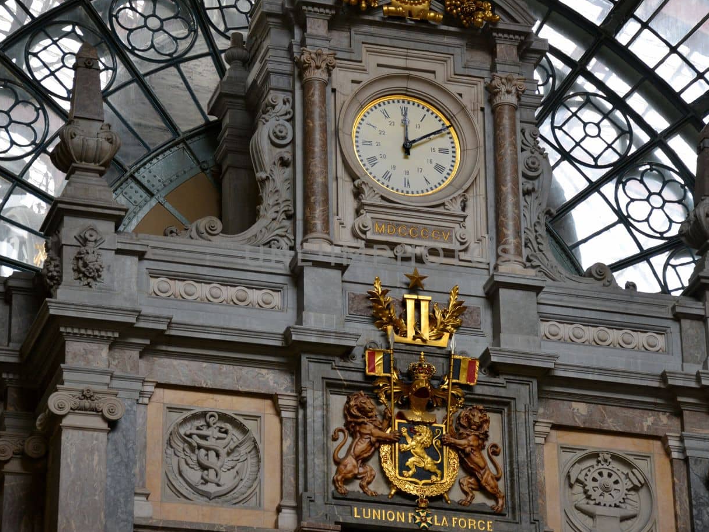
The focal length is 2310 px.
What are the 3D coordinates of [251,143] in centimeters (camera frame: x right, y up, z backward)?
(-142, 170, -3201)

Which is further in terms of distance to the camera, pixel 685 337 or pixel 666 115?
pixel 666 115

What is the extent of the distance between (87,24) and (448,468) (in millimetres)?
10502

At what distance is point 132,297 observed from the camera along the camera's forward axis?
97.5 ft

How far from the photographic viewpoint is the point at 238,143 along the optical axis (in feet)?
111

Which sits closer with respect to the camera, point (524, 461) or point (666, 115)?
point (524, 461)

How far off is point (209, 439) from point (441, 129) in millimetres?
5715

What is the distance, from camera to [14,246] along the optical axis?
3502 centimetres

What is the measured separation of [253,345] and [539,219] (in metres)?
4.78

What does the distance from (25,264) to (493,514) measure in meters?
9.00

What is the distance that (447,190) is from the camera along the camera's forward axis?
31.9 m

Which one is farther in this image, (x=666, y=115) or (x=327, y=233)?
(x=666, y=115)

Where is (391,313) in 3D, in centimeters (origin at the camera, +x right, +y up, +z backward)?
(49, -63, -3063)

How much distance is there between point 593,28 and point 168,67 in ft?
23.7

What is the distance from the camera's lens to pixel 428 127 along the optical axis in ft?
106

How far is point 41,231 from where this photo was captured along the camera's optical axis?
31276mm

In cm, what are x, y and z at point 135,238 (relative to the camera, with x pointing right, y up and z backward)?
(-286, 36, -3015)

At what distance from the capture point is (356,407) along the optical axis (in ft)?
98.4

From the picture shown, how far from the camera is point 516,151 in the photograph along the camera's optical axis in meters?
32.2

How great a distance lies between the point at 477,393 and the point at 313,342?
2.34 meters

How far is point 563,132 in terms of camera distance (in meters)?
38.1
